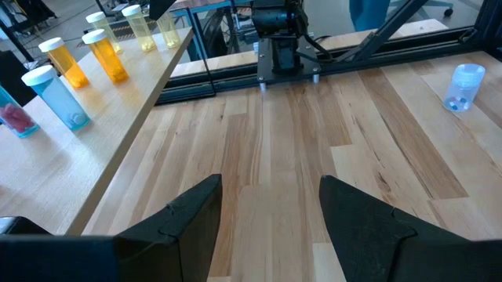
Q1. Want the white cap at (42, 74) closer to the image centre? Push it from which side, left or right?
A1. Left

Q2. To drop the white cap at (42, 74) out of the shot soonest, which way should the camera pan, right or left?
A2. Right

